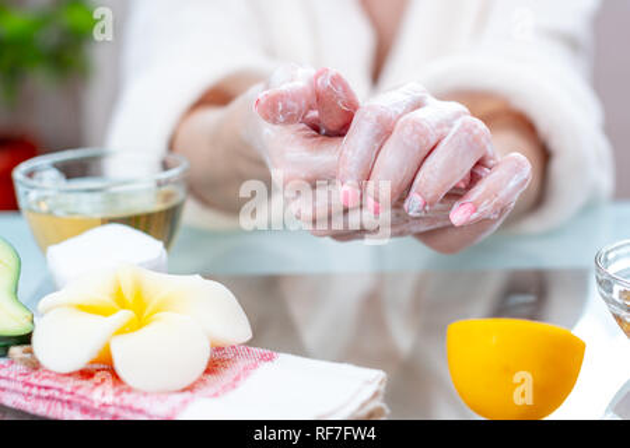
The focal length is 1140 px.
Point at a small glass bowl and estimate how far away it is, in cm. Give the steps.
Pixel: (101, 192)
Edges: (17, 195), (185, 189)
Size in the image = √((185 - 17)² + (195 - 189)²) = 168 px
Actual size ≈ 10.5 cm
Depth = focal length · actual size / size in the image = 1140 · 10.5 / 168 = 71.2 cm
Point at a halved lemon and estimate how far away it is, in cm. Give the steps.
Pixel: (513, 366)
Edges: (448, 360), (578, 373)
Size in the image = √((578 - 448)² + (373 - 360)²) = 131 px
Actual size ≈ 6.1 cm
Depth = focal length · actual size / size in the image = 1140 · 6.1 / 131 = 53.1 cm
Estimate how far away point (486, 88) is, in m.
0.817
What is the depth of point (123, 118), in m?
0.932
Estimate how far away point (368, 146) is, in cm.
55.9
